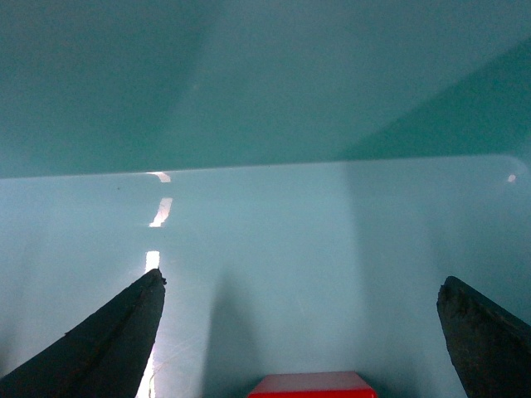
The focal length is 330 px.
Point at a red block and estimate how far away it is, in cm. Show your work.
Pixel: (310, 383)
Endpoints: (257, 384), (369, 384)
Span in pixels = 369 - 257 = 112 px
Physical span ≈ 3.1 cm
Distance = focal length · physical span / span in pixels = 330 · 3.1 / 112 = 9.1 cm
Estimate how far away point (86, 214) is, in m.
0.141
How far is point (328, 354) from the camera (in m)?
0.111
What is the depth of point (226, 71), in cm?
9.3
